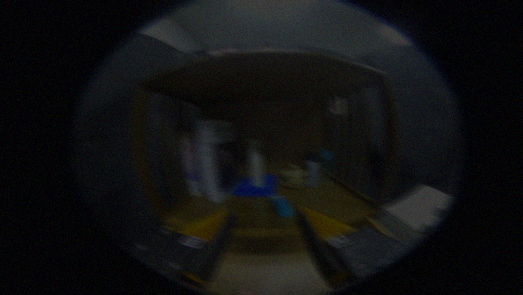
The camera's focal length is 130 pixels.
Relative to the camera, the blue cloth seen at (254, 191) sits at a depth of 0.404 m.
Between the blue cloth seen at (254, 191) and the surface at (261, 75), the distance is 0.371 m.
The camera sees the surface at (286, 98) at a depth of 0.468 m.
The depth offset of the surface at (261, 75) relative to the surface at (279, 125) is -0.260 m.
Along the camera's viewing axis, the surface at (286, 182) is 0.450 m out.
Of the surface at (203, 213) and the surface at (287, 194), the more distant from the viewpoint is the surface at (287, 194).
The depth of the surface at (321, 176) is 0.496 m.
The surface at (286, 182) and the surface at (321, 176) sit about 0.159 m from each other.
